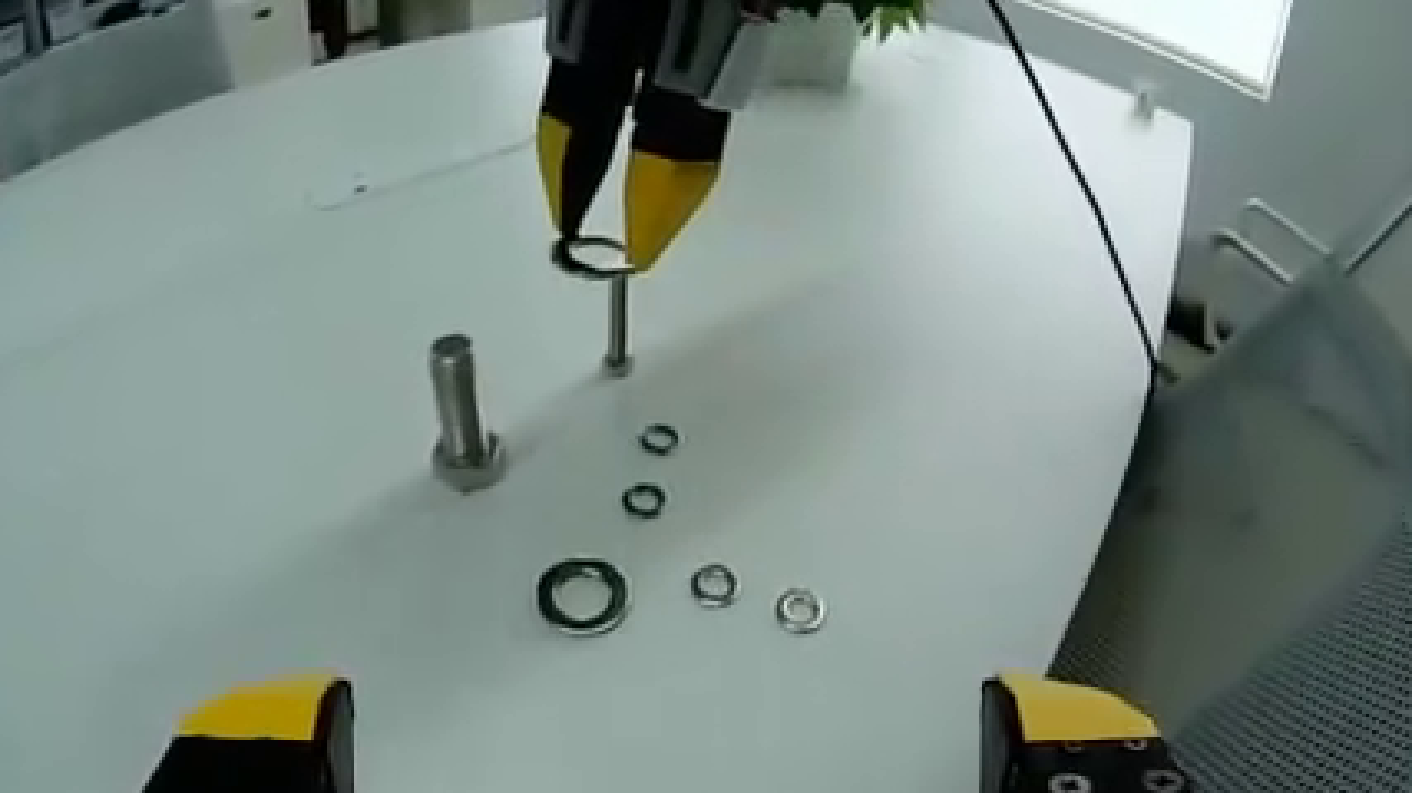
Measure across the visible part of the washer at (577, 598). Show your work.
Physical size ≈ 3.6 cm
Edge pixels: (537, 598), (629, 598)
Size in pixels = 629 - 537 = 92 px
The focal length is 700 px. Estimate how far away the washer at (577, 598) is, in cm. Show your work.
Depth = focal length × physical size / size in pixels = 700 × 3.6 / 92 = 27.4 cm
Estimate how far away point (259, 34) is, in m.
2.042
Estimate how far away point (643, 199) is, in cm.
23.1
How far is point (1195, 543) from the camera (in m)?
0.262
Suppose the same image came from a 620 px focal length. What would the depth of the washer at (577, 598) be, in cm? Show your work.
Depth = focal length × physical size / size in pixels = 620 × 3.6 / 92 = 24.3 cm
